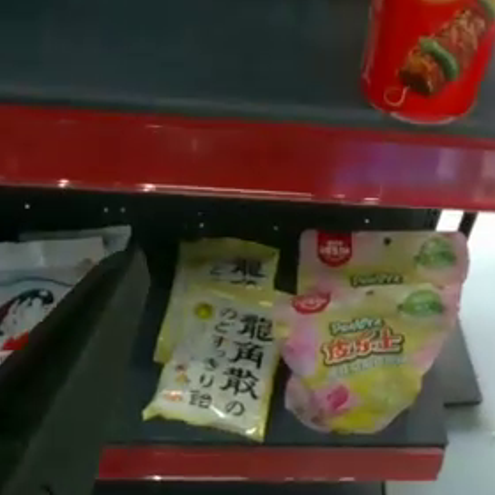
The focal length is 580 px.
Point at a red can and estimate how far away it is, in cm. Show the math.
Pixel: (441, 6)
Endpoints: (369, 32), (492, 49)
Apparent size = sqrt((492 - 369)^2 + (49 - 32)^2) = 124 px
Physical size ≈ 6.0 cm
Depth = focal length * physical size / apparent size = 580 * 6.0 / 124 = 28.1 cm
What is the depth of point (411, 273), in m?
0.58
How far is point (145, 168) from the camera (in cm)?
30.5
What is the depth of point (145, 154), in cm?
30.1
